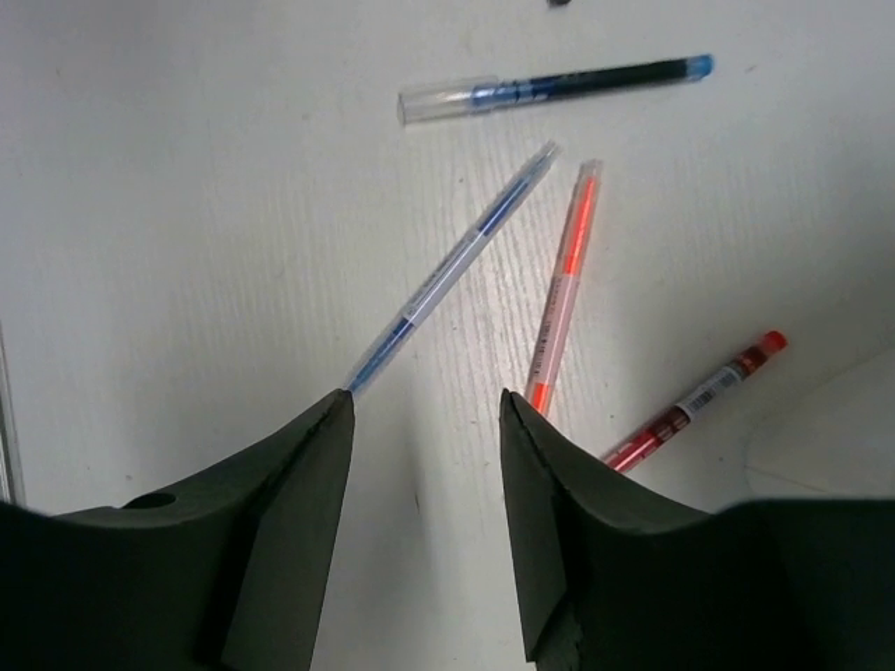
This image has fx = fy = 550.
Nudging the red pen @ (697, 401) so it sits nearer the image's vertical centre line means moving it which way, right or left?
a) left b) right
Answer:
a
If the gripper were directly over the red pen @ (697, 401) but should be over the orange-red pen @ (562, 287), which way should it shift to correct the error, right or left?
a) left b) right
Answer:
a
